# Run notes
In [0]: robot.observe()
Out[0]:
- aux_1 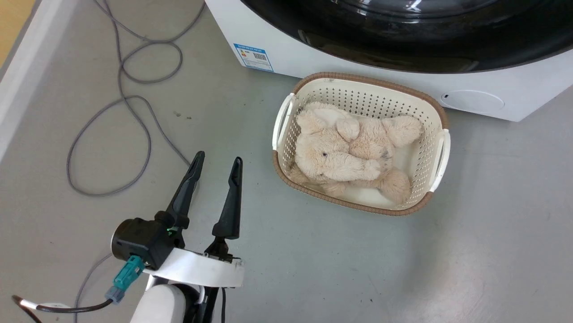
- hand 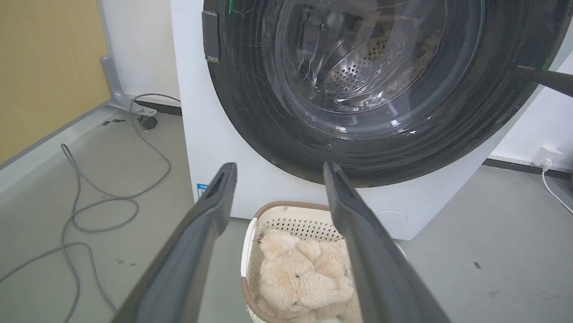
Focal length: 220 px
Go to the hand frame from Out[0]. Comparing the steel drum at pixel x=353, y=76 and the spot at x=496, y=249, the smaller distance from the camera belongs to the steel drum at pixel x=353, y=76.
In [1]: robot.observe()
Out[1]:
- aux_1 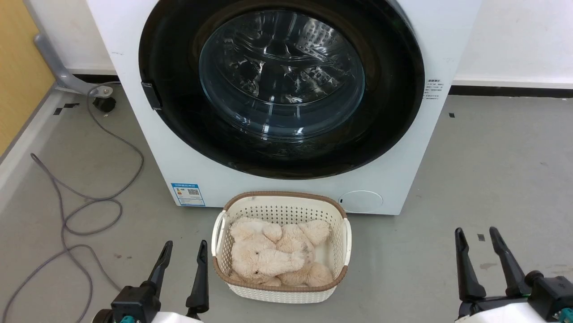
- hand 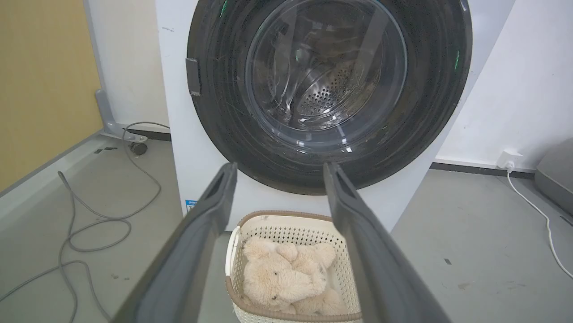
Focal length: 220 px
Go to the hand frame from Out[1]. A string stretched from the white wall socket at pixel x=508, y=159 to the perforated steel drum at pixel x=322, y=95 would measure 129.2 cm.
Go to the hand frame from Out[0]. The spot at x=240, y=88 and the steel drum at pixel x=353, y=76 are 20.9 cm apart.
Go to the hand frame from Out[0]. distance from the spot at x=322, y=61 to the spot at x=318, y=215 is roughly 33.7 cm
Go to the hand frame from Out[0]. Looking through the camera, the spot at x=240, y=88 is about 34.4 cm away.
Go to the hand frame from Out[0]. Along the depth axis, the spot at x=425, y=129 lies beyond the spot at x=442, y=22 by 6.5 cm.
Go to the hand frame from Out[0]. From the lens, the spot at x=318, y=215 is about 52.3 cm away.
